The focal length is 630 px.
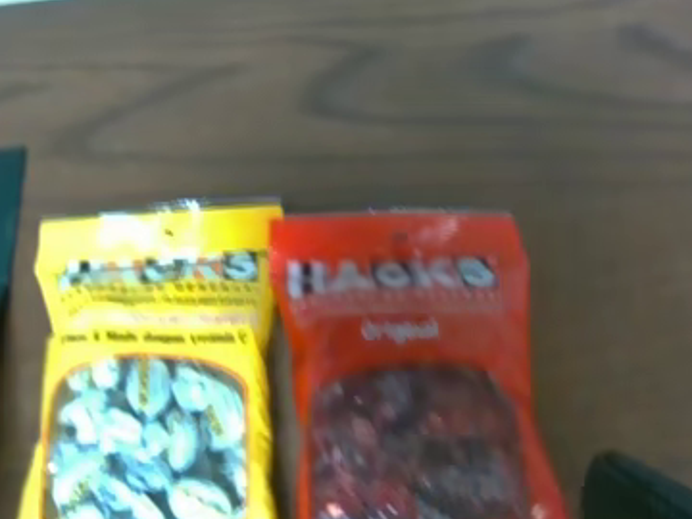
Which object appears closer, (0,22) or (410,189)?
(410,189)

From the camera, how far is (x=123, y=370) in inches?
9.58

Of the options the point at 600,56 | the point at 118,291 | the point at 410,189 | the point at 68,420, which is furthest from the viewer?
the point at 600,56

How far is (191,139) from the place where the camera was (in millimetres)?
323

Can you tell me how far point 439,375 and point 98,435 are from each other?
0.14 metres

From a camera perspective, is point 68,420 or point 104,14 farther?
point 104,14

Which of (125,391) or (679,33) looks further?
(679,33)

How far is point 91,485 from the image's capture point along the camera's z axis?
227 millimetres

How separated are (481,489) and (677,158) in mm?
193

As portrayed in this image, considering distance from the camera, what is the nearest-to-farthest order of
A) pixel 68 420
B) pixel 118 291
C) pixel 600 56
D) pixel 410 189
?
pixel 68 420 → pixel 118 291 → pixel 410 189 → pixel 600 56

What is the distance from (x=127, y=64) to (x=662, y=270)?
29.2cm

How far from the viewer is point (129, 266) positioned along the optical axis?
27.1cm

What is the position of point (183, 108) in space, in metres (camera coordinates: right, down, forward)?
(-0.088, -0.082, 0.331)

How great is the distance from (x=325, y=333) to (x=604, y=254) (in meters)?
0.14

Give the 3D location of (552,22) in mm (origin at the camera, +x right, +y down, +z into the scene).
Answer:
(110, -128, 355)

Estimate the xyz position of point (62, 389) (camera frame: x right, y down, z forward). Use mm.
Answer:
(-115, 53, 240)

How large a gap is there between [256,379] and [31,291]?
0.420 ft

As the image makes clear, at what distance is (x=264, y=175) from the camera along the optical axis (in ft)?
1.03

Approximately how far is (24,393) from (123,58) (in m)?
0.19

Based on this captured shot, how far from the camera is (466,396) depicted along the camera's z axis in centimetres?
24.6

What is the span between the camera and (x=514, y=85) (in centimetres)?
33.8

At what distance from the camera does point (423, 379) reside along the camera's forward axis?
24.6cm

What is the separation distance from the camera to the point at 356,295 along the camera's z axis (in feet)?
0.85
